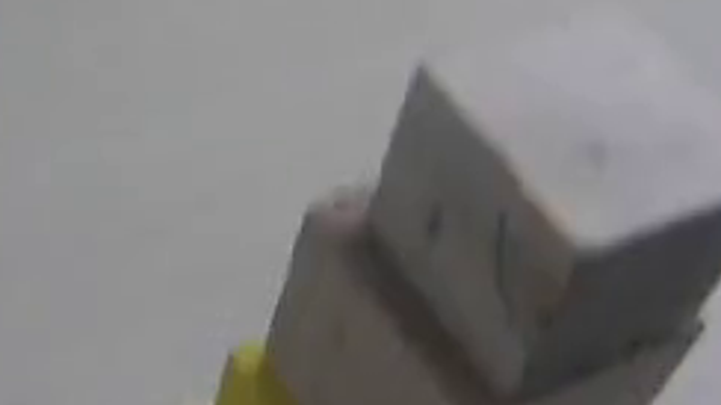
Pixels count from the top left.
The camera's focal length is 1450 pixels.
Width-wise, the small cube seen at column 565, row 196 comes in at 0.050 meters.
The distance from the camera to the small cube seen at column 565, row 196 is 0.189 meters.
